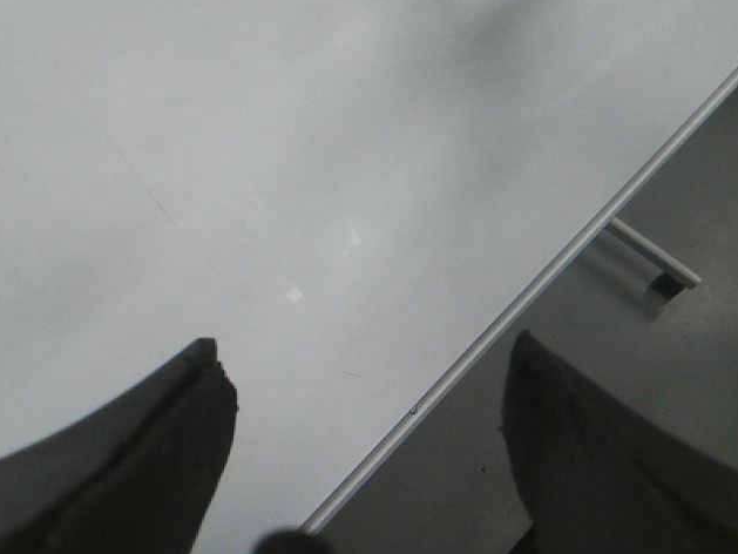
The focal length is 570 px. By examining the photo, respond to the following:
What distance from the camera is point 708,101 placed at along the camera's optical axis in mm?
530

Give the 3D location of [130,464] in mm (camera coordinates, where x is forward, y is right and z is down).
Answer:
(78, -31, 25)

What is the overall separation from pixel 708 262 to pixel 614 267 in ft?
0.653

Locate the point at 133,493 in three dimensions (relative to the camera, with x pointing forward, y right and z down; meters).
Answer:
(0.079, -0.031, 0.029)

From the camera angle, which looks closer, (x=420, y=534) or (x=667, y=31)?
(x=667, y=31)

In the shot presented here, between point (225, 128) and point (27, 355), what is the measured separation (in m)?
0.141

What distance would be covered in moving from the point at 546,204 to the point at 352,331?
0.636 feet

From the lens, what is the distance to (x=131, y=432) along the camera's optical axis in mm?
82

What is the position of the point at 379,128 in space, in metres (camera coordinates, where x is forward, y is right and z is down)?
(0.343, 0.006, -0.089)

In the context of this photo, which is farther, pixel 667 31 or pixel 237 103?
pixel 667 31

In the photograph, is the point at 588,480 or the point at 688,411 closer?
the point at 588,480

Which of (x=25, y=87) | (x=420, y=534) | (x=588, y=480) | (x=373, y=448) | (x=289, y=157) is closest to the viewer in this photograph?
(x=588, y=480)

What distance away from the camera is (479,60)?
1.207ft

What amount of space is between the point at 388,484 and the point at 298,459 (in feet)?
2.466

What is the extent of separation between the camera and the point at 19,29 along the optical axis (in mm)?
226

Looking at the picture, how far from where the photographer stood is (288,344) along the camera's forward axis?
1.171ft

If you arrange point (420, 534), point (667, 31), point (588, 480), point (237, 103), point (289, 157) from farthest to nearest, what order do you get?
1. point (420, 534)
2. point (667, 31)
3. point (289, 157)
4. point (237, 103)
5. point (588, 480)

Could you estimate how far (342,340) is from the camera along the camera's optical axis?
0.382 meters

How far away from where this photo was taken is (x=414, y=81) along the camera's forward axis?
0.346 metres

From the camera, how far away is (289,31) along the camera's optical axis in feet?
0.959

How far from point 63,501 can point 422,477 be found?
1.097 m

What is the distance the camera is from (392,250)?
1.250 ft

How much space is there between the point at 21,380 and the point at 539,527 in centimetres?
25.7
